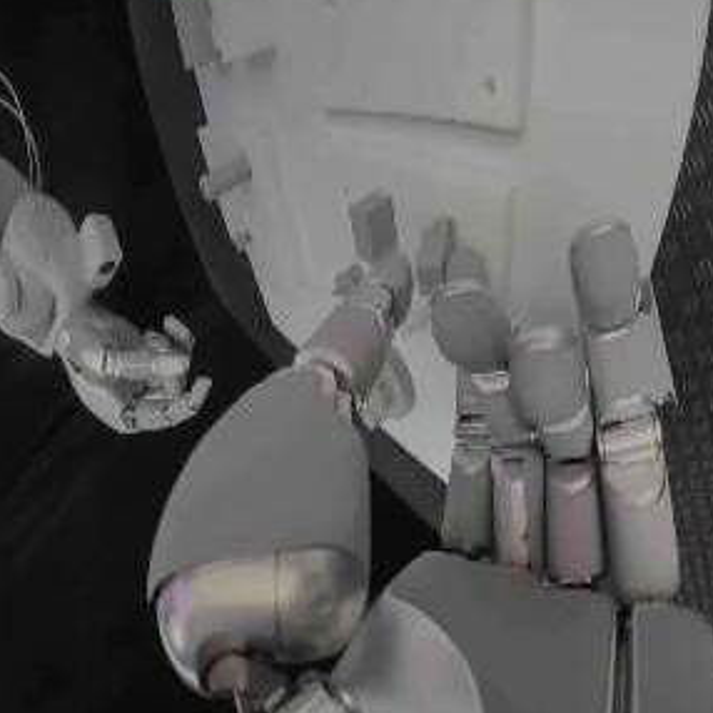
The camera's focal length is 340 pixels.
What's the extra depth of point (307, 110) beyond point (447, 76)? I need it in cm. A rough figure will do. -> Point (307, 110) is farther by 8 cm.
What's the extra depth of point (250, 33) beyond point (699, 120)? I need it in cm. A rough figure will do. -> Point (250, 33) is farther by 11 cm.
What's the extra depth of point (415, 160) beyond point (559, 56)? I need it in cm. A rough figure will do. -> Point (415, 160) is farther by 5 cm.
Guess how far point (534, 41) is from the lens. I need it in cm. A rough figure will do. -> Close to 7 cm.
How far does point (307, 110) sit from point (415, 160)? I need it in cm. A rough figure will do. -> About 9 cm.
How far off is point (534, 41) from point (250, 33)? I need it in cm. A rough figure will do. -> Somewhere around 16 cm.
